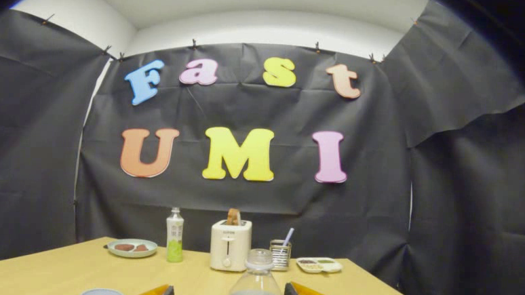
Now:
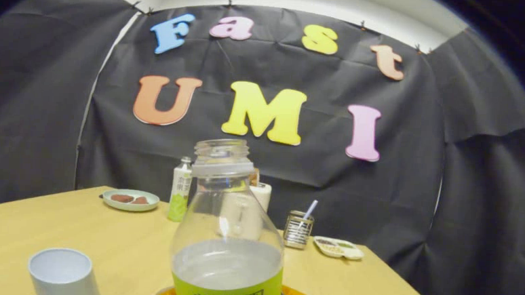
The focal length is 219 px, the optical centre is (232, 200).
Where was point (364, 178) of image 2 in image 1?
[336, 198]
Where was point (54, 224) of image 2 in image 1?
[72, 272]
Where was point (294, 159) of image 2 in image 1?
[270, 193]
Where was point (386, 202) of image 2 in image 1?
[362, 216]
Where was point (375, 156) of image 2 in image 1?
[342, 177]
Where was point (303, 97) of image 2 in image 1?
[271, 134]
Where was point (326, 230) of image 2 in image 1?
[308, 251]
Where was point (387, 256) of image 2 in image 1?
[372, 263]
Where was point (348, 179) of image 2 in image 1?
[321, 202]
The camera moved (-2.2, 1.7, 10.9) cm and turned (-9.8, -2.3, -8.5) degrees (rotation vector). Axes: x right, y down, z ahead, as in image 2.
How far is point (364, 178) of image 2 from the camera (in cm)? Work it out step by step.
Match in image 1: (336, 198)
Lens distortion: too large to triangulate
Depth by eye ≈ 75.6 cm
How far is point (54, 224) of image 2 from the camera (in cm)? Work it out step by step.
Match in image 1: (72, 272)
Lens distortion: too large to triangulate
Depth by eye ≈ 40.2 cm
